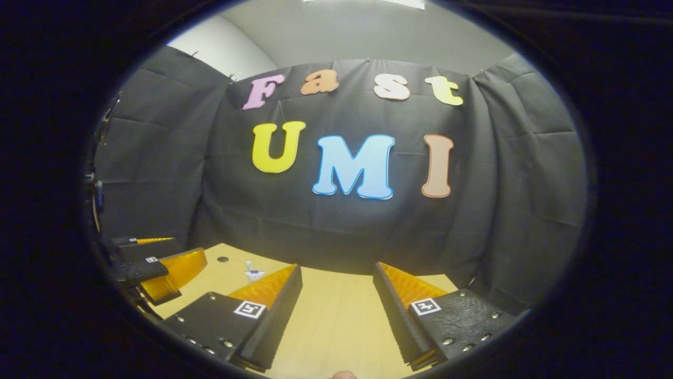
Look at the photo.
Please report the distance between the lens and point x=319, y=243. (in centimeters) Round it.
Around 68 cm.

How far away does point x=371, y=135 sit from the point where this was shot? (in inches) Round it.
Around 26 in.

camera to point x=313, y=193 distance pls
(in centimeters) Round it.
Around 70 cm.

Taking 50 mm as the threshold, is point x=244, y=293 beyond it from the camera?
Yes.

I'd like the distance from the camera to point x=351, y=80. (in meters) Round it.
Around 0.71 m.

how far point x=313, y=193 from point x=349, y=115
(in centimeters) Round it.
Around 44 cm.

